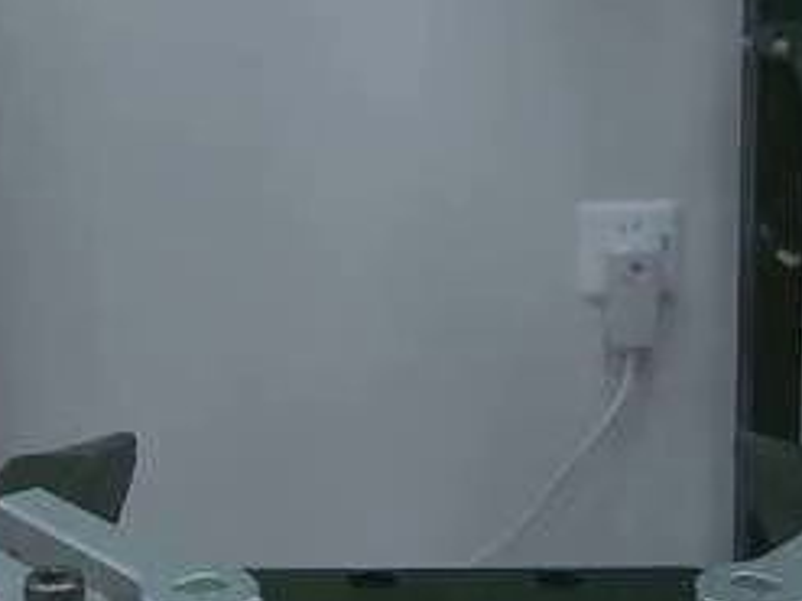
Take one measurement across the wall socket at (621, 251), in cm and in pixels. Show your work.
Real size ~ 8.4 cm
Edges: (579, 251), (676, 251)
Size in the image = 676 - 579 = 97 px
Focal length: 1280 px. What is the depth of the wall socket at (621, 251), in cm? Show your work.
Distance = focal length * real size / size in the image = 1280 * 8.4 / 97 = 110.8 cm
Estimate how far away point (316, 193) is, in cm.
111.1
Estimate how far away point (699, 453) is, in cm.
114.3
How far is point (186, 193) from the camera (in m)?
1.111
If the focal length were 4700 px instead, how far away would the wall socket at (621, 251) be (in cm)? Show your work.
Distance = focal length * real size / size in the image = 4700 * 8.4 / 97 = 407.0 cm
